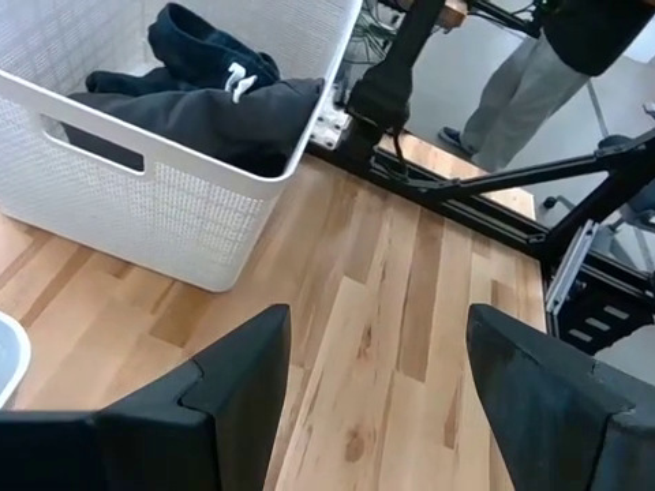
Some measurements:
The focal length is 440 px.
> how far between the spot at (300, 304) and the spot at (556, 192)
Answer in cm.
225.0 cm
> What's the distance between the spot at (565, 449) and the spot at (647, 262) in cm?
293.5 cm
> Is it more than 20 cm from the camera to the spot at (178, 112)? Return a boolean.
true
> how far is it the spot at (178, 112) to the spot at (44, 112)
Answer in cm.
10.8 cm
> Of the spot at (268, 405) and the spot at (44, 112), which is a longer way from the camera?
the spot at (44, 112)
